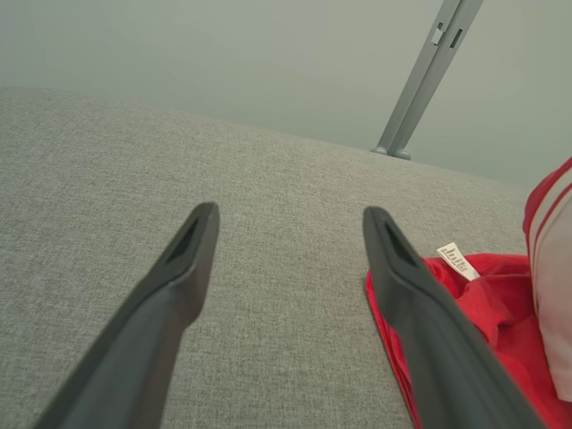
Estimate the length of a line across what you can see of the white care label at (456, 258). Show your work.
Real span ≈ 3.5 cm
Edges: (443, 246), (476, 278)
Span in pixels = √((476 − 443)² + (278 − 246)²) = 46 px
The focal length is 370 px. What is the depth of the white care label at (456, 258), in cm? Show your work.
Distance = focal length × real span / span in pixels = 370 × 3.5 / 46 = 28.2 cm
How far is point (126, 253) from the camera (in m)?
0.224
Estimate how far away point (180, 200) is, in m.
0.273
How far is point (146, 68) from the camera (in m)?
0.607
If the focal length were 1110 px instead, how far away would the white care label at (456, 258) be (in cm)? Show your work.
Distance = focal length × real span / span in pixels = 1110 × 3.5 / 46 = 84.5 cm
